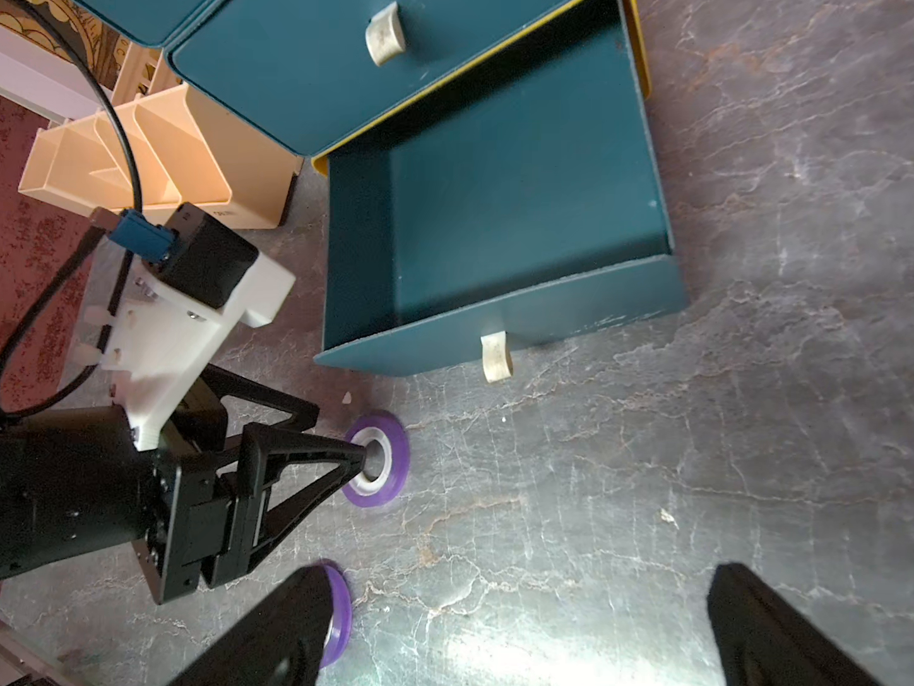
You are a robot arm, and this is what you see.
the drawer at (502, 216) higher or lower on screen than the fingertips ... higher
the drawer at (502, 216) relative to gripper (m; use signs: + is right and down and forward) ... -0.009, -0.038, +0.210
